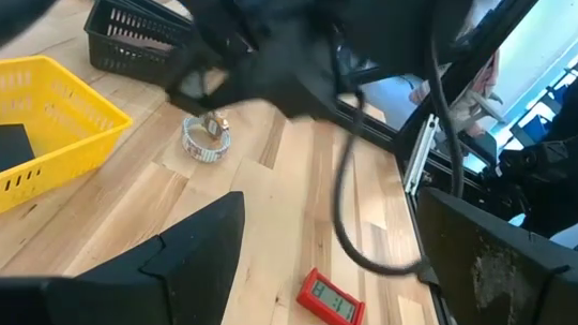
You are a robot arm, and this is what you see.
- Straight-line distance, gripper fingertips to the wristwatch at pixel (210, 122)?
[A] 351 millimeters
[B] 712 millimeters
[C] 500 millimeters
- A
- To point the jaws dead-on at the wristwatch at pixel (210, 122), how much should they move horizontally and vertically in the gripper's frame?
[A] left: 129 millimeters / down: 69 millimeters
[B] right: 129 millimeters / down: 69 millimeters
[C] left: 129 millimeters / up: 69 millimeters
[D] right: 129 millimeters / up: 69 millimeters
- A
